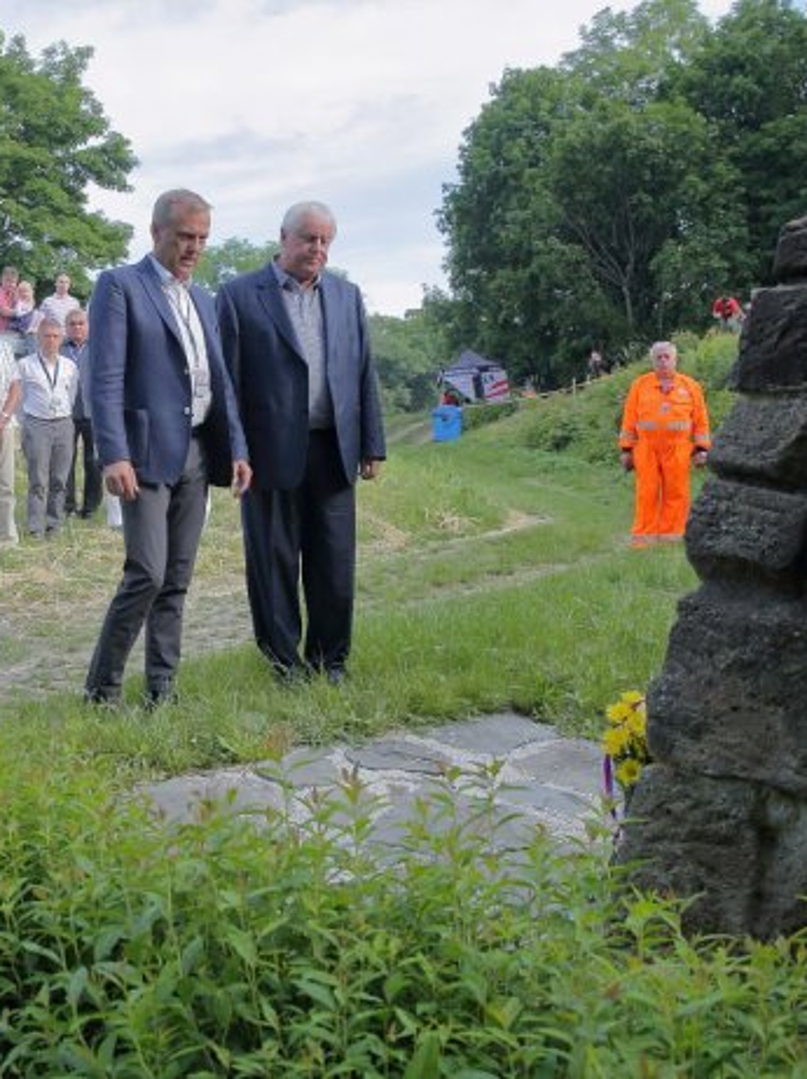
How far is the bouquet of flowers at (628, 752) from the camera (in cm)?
370.9
